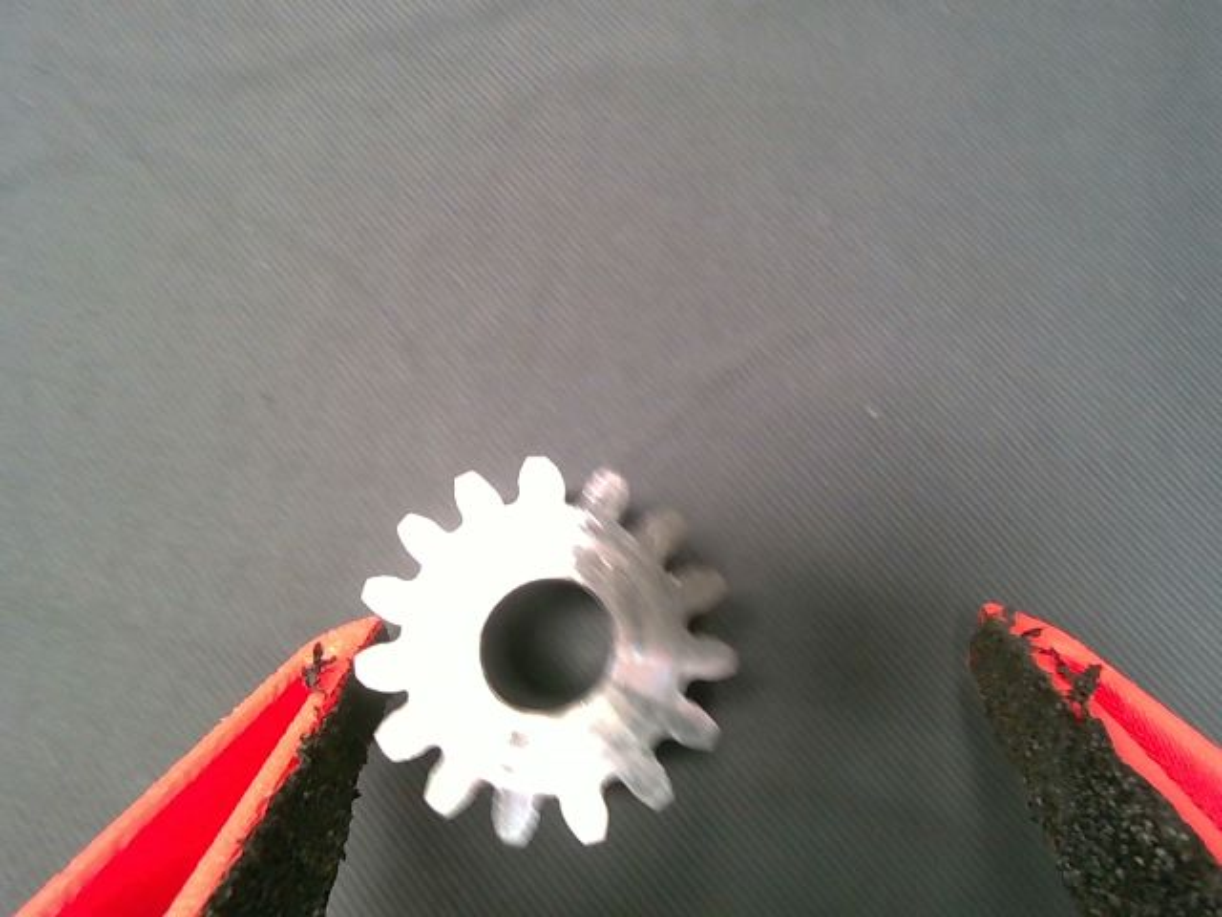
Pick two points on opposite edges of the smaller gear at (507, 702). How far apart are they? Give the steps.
Real size ≈ 3.6 cm
Edges: (432, 809), (632, 527)
Apparent size = √((632 - 432)² + (809 - 527)²) = 346 px
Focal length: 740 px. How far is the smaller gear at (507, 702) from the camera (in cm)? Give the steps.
Depth = focal length · real size / apparent size = 740 · 3.6 / 346 = 7.7 cm
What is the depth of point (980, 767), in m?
0.10
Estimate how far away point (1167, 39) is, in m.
0.11
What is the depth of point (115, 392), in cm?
11.0
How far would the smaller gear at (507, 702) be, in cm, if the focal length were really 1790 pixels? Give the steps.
Depth = focal length · real size / apparent size = 1790 · 3.6 / 346 = 18.6 cm
